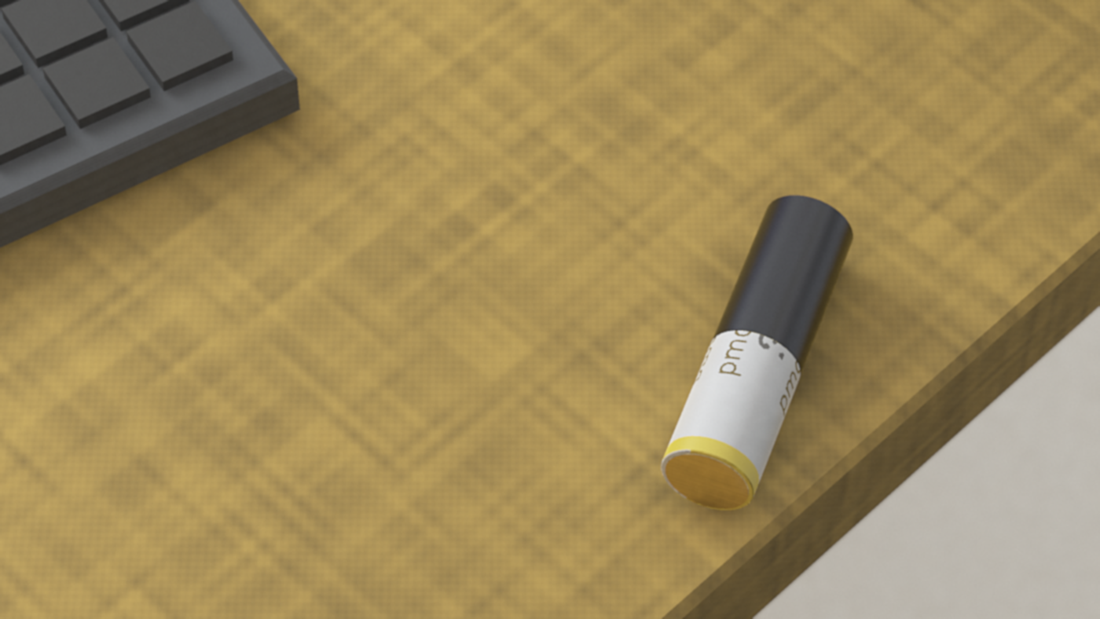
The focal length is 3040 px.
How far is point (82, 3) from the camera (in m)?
0.63
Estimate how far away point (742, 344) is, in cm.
57.6
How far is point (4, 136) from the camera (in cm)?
60.6
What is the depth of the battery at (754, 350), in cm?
58.2
